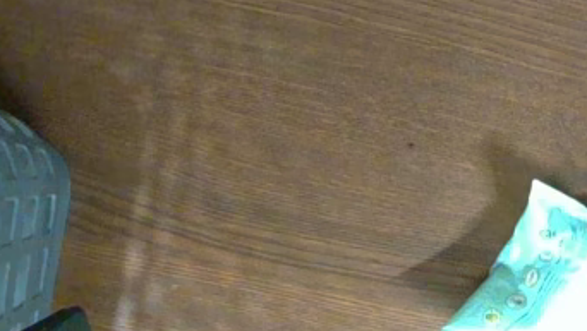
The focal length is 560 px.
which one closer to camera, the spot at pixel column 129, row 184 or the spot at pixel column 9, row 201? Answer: The spot at pixel column 9, row 201 is closer.
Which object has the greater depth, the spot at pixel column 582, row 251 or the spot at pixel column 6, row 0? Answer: The spot at pixel column 6, row 0 is the more distant one.
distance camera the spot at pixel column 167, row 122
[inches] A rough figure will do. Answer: The depth is 15 inches.
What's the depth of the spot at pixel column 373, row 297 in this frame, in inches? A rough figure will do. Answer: Approximately 15 inches.
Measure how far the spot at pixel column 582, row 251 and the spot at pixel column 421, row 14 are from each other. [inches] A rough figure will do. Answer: Estimated: 7 inches.
